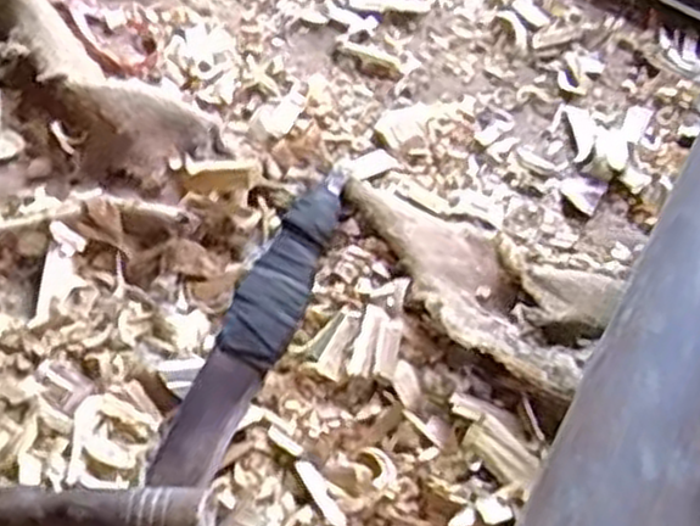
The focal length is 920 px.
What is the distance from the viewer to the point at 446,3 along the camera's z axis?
60.7 centimetres

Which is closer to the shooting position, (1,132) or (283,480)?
(283,480)

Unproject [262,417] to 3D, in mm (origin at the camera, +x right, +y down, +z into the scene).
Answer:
(-44, 76, 477)

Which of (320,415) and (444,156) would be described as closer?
(320,415)

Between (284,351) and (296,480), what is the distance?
0.062 meters

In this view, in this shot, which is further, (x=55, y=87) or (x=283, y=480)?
(x=55, y=87)

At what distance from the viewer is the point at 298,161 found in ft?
1.746

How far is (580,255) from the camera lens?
52.1 centimetres

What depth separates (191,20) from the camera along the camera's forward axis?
598 mm

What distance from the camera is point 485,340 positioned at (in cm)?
48.6

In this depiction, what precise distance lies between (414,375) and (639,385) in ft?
0.452

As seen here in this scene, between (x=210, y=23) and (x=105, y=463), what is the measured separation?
0.288 metres

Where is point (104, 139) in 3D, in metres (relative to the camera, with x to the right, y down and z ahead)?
(-0.145, -0.073, 0.540)

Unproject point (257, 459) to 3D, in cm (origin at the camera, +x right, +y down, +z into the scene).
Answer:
(-4.5, 9.4, 46.8)

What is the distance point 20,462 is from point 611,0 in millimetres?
456

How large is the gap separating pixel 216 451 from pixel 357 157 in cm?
18.7

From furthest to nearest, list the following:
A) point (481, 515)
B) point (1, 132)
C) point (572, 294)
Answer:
point (1, 132)
point (572, 294)
point (481, 515)

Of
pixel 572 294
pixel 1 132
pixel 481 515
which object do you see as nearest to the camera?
pixel 481 515

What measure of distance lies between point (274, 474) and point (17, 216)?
206 mm

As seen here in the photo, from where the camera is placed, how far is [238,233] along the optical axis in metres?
0.521

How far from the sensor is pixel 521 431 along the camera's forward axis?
0.474 metres

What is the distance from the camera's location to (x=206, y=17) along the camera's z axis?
59.9cm

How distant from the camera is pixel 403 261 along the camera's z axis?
0.504 m
